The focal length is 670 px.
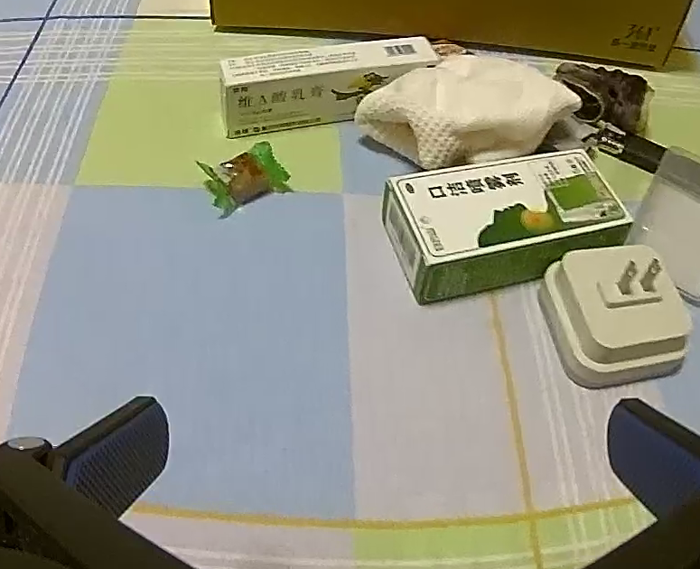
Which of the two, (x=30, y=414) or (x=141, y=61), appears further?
(x=141, y=61)

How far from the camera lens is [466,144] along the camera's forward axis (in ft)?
1.110

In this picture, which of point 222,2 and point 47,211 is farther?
point 222,2

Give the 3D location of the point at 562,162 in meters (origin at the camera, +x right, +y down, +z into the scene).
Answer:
(0.113, -0.065, 0.344)

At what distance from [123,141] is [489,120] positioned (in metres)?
0.208

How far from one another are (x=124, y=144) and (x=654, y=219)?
31.3 cm

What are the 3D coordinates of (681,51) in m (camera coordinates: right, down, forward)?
(0.272, -0.190, 0.483)

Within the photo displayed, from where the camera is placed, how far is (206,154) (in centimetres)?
37.1

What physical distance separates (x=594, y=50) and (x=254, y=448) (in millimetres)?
368

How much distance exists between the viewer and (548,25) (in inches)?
17.13

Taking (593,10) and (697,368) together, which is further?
(593,10)

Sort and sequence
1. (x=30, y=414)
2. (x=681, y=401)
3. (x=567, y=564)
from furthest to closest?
(x=681, y=401), (x=30, y=414), (x=567, y=564)

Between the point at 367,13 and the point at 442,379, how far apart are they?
265 mm

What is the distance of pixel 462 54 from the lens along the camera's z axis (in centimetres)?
42.0

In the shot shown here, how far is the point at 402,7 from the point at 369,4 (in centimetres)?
2.2

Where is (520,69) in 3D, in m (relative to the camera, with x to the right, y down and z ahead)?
(0.096, -0.121, 0.360)

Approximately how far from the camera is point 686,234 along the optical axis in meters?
0.361

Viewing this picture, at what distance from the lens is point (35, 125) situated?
14.84 inches

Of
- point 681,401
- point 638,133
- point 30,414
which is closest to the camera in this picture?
point 30,414

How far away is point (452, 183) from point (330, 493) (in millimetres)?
159

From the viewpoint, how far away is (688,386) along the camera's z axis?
0.302 m

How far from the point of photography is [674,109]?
435mm

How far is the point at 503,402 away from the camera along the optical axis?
0.962 feet
